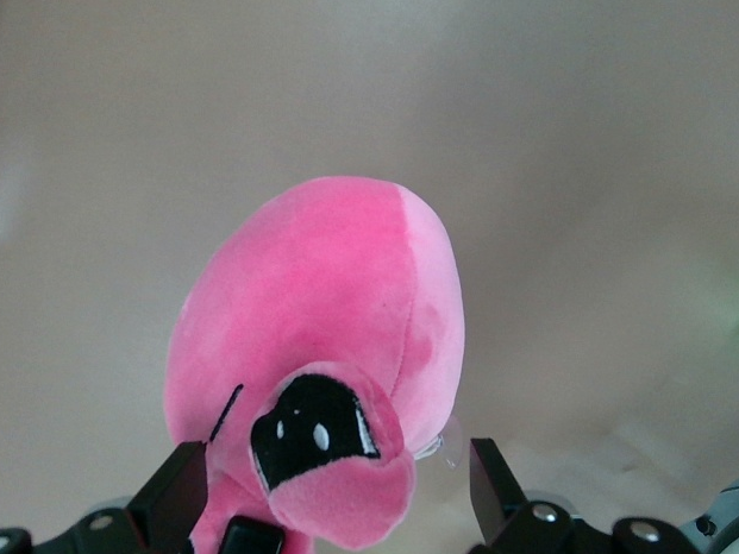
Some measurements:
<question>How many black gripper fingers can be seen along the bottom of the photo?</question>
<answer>Two gripper fingers are visible.</answer>
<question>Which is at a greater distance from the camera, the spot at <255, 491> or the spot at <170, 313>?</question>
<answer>the spot at <170, 313></answer>
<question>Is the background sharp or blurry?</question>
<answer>Blurry and soft.</answer>
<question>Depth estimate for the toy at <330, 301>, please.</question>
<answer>about 179 mm</answer>
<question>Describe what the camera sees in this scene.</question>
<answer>A soft pink plush with a black patch marked with white shapes sits between two black gripper fingers. Behind it is a plain, blurry grey-beige surface, and a bit of a pale blue-grey object shows in the lower right corner.</answer>
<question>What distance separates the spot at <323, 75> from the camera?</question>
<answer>about 521 mm</answer>
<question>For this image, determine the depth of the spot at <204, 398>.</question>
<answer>about 181 mm</answer>
